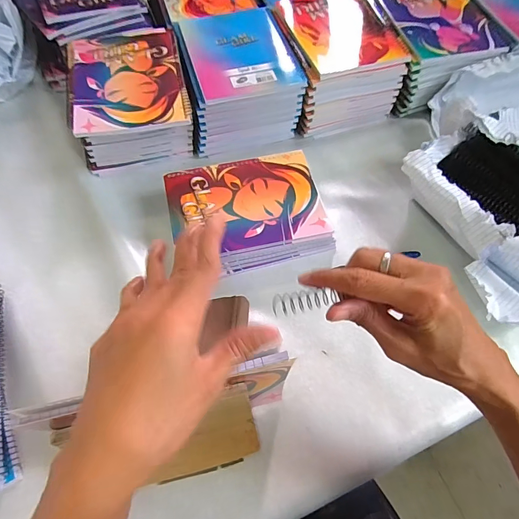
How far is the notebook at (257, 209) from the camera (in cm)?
47.9
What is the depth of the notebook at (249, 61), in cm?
54.3
